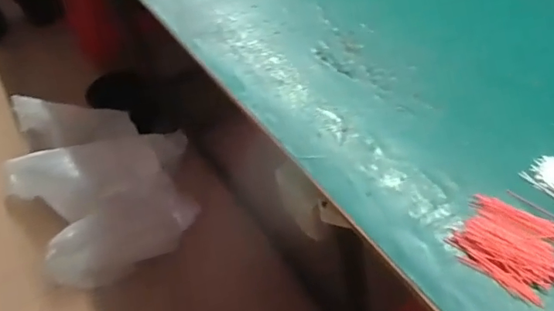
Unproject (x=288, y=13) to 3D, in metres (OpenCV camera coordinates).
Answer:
(0.021, -0.257, 0.894)

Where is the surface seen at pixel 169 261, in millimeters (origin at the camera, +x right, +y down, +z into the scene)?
(-294, 290, 1482)

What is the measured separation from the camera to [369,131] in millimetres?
658

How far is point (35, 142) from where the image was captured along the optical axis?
71.05 inches

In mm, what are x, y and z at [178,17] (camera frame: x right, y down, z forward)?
(-176, -252, 921)

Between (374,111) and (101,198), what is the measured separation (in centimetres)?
101.1

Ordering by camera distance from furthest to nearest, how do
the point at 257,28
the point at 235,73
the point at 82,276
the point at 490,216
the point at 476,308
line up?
1. the point at 82,276
2. the point at 257,28
3. the point at 235,73
4. the point at 490,216
5. the point at 476,308

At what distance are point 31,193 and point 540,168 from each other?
1472 mm

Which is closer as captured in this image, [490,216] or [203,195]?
[490,216]

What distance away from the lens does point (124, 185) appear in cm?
147.8

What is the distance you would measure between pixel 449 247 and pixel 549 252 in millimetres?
99

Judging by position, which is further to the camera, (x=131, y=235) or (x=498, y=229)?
(x=131, y=235)

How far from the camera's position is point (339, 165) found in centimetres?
62.8

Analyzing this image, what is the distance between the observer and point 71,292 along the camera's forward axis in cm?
156.1

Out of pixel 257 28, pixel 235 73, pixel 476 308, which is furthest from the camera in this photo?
pixel 257 28

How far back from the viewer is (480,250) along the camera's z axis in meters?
0.508

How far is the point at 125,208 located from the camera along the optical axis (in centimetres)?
147.7

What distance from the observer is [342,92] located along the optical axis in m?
0.715

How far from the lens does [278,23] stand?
87.8 cm

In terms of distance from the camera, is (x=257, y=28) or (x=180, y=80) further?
(x=180, y=80)

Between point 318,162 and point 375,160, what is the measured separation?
73 mm

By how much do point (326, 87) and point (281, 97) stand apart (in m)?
0.069

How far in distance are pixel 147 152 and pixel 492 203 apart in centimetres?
117.7
